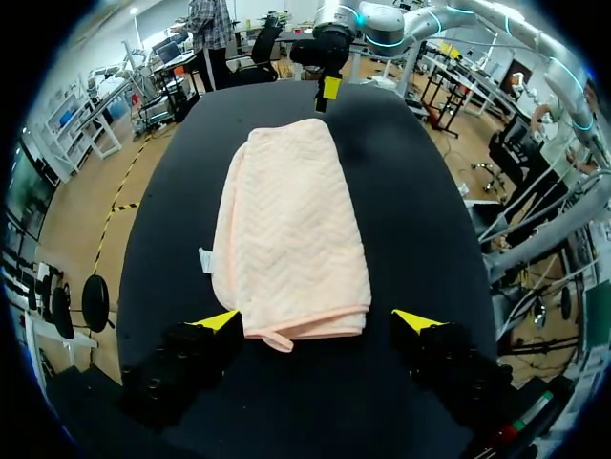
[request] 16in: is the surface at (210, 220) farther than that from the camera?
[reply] no
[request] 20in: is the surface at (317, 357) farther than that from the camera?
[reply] no
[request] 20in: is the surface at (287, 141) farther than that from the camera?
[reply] no
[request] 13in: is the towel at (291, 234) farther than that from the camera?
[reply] no
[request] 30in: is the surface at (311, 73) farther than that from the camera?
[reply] yes
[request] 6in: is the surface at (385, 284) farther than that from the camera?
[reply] yes
